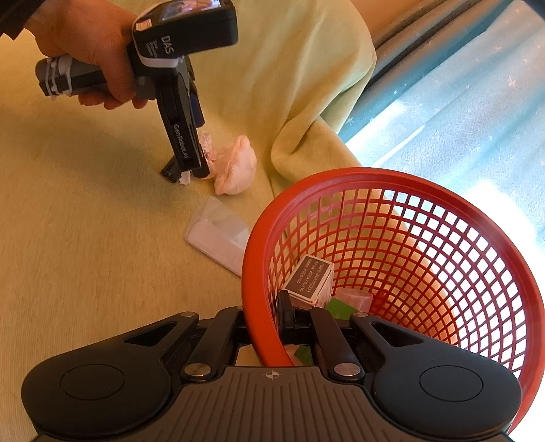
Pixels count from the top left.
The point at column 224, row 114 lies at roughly 58 centimetres from the camera.
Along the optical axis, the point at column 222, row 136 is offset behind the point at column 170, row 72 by 38 centimetres.
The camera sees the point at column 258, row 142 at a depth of 63 centimetres.
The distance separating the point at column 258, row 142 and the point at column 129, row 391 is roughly 65 centimetres.
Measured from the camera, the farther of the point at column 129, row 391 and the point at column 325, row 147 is the point at column 325, row 147.
